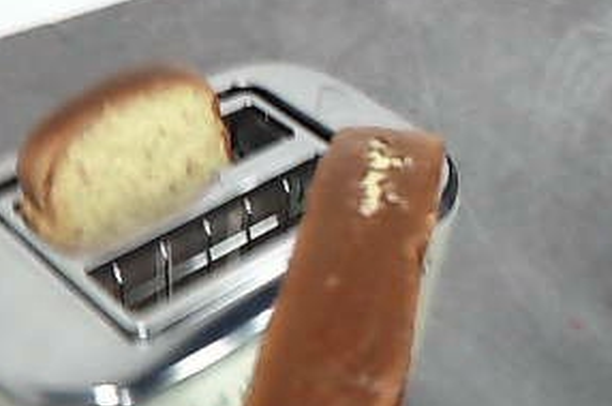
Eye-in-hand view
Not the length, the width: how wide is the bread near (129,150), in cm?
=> It measures about 6.1 centimetres.
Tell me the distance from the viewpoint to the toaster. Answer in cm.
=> Roughly 35.6 centimetres.
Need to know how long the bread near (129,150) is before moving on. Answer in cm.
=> About 10.3 centimetres.
